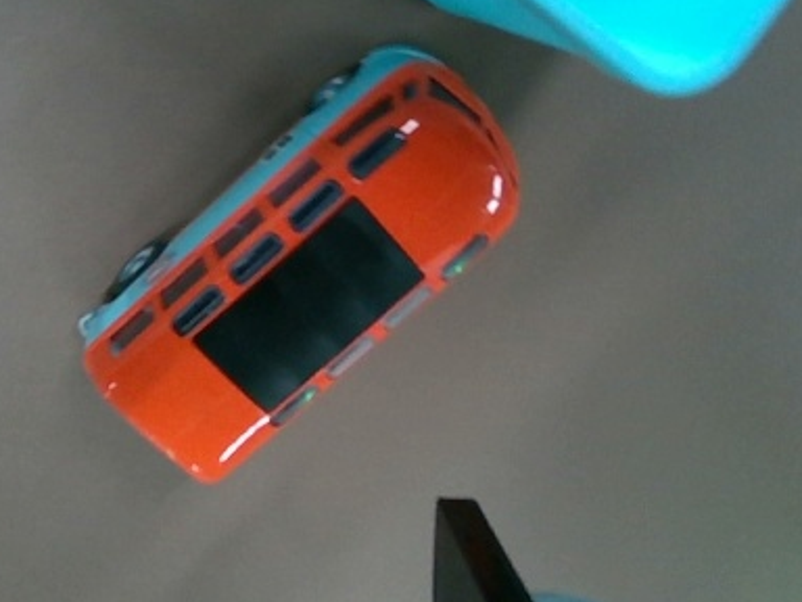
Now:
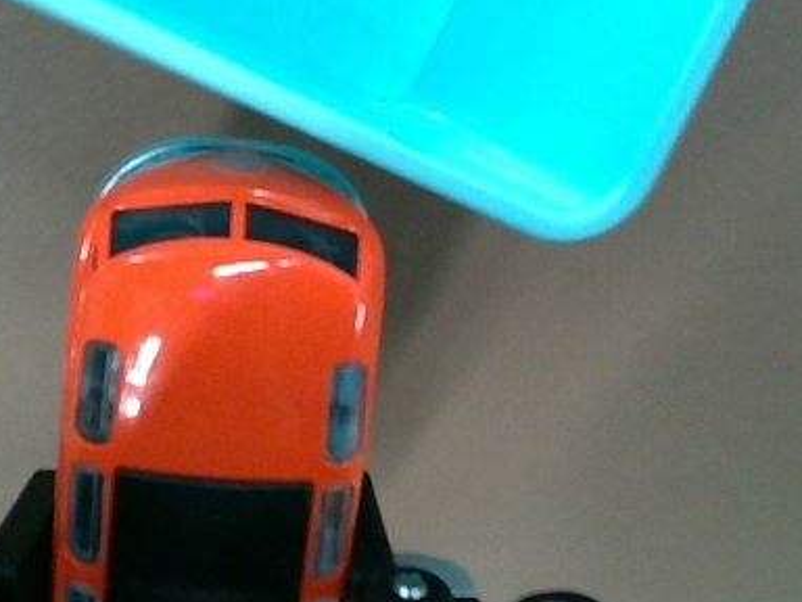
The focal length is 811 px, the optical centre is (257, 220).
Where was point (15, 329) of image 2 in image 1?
[72, 159]
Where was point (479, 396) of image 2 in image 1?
[485, 298]
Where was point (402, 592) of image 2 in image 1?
on the gripper
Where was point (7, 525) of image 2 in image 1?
on the gripper
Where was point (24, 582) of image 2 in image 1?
on the gripper
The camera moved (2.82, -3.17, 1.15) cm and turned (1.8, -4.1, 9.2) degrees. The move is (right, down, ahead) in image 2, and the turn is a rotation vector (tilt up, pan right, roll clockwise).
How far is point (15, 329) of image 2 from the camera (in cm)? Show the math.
Match in image 1: (72, 159)
Lens distortion: small
With the camera's turn undone = (72, 159) rotated by (-1.8, 4.1, -9.2) degrees = (127, 210)
Shift in y = 210 - 329 = -119 px
Pixels from centre = 210 - 220 = -10 px
Depth = (focal length · move down - pixels from centre · move ahead) / shift = (811 · (-3.17) - (-10) · 1.15) / (-119) = (-2570.87 - (-11.5)) / (-119) = -2559.37 / (-119) = 21.5 cm
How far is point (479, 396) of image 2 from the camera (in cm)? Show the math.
Match in image 1: (485, 298)
Lens distortion: small
With the camera's turn undone = (485, 298) rotated by (-1.8, 4.1, -9.2) degrees = (562, 283)
Shift in y = 283 - 396 = -113 px
Pixels from centre = 283 - 220 = 63 px
Depth = (focal length · move down - pixels from centre · move ahead) / shift = (811 · (-3.17) - 63 · 1.15) / (-113) = (-2570.87 - 72.45) / (-113) = -2643.32 / (-113) = 23.4 cm
